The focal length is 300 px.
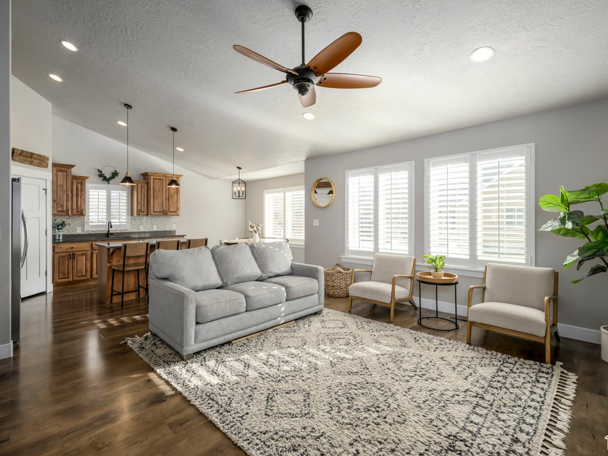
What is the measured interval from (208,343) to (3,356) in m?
1.90

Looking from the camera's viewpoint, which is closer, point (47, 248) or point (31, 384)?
point (31, 384)

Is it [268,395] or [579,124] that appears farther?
[579,124]

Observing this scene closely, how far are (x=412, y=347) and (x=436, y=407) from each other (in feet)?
3.34

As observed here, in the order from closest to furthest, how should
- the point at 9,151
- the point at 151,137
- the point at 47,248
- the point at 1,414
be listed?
1. the point at 1,414
2. the point at 9,151
3. the point at 47,248
4. the point at 151,137

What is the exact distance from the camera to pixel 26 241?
4.47m

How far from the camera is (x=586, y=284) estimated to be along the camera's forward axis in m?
3.40

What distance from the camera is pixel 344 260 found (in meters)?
5.50

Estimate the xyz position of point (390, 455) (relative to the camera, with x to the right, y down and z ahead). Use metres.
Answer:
(0.47, 1.26, 1.66)

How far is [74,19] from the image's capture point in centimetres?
290

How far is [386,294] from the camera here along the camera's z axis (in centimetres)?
396

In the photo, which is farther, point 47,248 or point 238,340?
point 47,248

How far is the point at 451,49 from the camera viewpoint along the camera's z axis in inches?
104

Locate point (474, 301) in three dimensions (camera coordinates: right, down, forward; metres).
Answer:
(2.30, 1.00, 4.14)

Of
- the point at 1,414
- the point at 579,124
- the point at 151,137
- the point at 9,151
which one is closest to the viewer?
the point at 1,414

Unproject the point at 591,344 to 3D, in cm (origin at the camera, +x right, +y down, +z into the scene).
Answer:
(305, 124, 331)

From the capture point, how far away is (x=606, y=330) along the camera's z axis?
2960 millimetres

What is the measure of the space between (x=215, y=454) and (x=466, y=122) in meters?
4.42

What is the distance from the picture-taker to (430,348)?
10.2ft

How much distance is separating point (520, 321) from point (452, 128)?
103 inches

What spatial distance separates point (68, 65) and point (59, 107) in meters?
2.24

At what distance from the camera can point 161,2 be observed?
250 cm

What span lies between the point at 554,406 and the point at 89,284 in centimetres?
721
